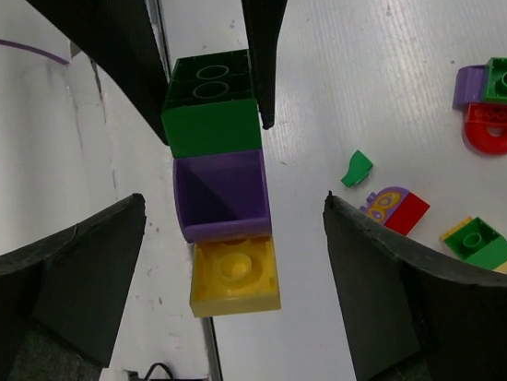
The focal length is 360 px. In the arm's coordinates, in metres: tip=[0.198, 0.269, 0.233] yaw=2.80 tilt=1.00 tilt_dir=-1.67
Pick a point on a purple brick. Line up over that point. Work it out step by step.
Purple brick: pixel (221, 189)
Going straight down, the gripper lands at: (233, 202)
Gap right in the image ≈ 0.005 m, after correcting for the viewing angle (in raw pixels, the point is left of the landing spot)
Gap up in the image ≈ 0.005 m
Image right, in the arm's axes = (cos(yaw), sin(yaw)) = (cos(2.80), sin(2.80)) = (-0.942, 0.335)
Image up, in the arm's axes = (-sin(yaw), cos(yaw)) = (-0.335, -0.942)
Move = gap right · image right + gap up · image up = 0.005 · (-0.942, 0.335) + 0.005 · (-0.335, -0.942) = (-0.006, -0.003) m
Goal = tip + move = (0.198, 0.269) + (-0.006, -0.003) = (0.192, 0.266) m
Distance to move = √((-0.006)² + (-0.003)²) = 0.007 m
Lined up already (within 0.02 m)? 0.007 < 0.02, so yes
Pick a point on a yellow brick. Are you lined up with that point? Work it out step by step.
Yellow brick: pixel (235, 274)
Going straight down, the gripper lands at: (233, 202)
Gap right in the image ≈ 0.006 m
Gap up in the image ≈ -0.026 m
Image right, in the arm's axes = (cos(yaw), sin(yaw)) = (cos(2.80), sin(2.80)) = (-0.942, 0.335)
Image up, in the arm's axes = (-sin(yaw), cos(yaw)) = (-0.335, -0.942)
Move = gap right · image right + gap up · image up = 0.006 · (-0.942, 0.335) + (-0.026) · (-0.335, -0.942) = (0.003, 0.027) m
Goal = tip + move = (0.198, 0.269) + (0.003, 0.027) = (0.201, 0.296) m
Distance to move = √(0.003² + 0.027²) = 0.027 m
Lined up (within 0.02 m)? 0.027 ≥ 0.02, so no
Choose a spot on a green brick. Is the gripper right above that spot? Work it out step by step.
Green brick: pixel (211, 117)
Going straight down, the gripper lands at: (233, 202)
Gap right in the image ≈ 0.006 m, after correcting for the viewing angle (in raw pixels, the point is left of the landing spot)
Gap up in the image ≈ 0.029 m
Image right, in the arm's axes = (cos(yaw), sin(yaw)) = (cos(2.80), sin(2.80)) = (-0.942, 0.335)
Image up, in the arm's axes = (-sin(yaw), cos(yaw)) = (-0.335, -0.942)
Move = gap right · image right + gap up · image up = 0.006 · (-0.942, 0.335) + 0.029 · (-0.335, -0.942) = (-0.015, -0.025) m
Goal = tip + move = (0.198, 0.269) + (-0.015, -0.025) = (0.183, 0.244) m
Distance to move = √((-0.015)² + (-0.025)²) = 0.029 m
Lined up (within 0.02 m)? 0.029 ≥ 0.02, so no
